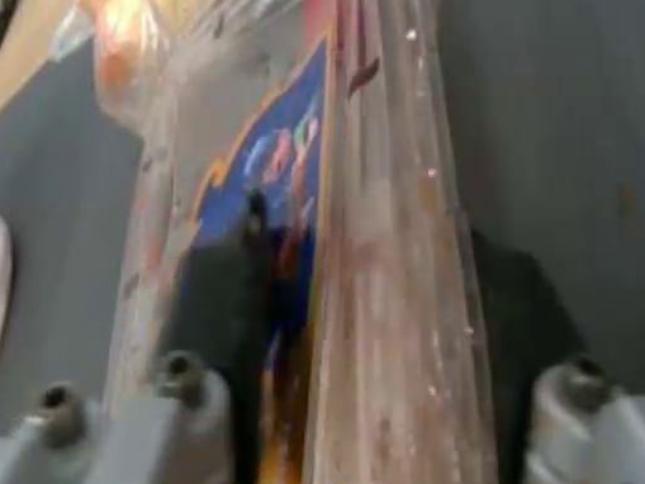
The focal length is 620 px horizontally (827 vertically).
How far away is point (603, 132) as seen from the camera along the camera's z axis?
0.144 m

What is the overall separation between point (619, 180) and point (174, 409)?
0.105 meters

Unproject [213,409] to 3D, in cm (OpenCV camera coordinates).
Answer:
(-1.6, 1.8, 8.7)

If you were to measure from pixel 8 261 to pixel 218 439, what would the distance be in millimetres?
305

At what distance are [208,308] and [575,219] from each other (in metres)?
0.085

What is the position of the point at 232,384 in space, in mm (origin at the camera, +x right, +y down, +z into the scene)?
(-14, 16, 94)

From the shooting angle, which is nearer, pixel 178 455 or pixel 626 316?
pixel 178 455

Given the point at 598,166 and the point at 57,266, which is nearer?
the point at 598,166

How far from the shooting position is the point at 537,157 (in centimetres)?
15.2

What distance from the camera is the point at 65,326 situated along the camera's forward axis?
28.5cm

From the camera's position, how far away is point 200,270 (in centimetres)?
11.3

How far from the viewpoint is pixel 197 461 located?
0.083m

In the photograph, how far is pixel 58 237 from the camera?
326 mm

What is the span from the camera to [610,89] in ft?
0.481

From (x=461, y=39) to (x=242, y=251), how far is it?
9.9 cm

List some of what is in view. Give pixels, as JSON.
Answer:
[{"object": "tray", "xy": [354, 210]}]

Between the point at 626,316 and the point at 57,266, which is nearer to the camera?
the point at 626,316

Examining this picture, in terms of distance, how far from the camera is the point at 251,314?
0.105 meters
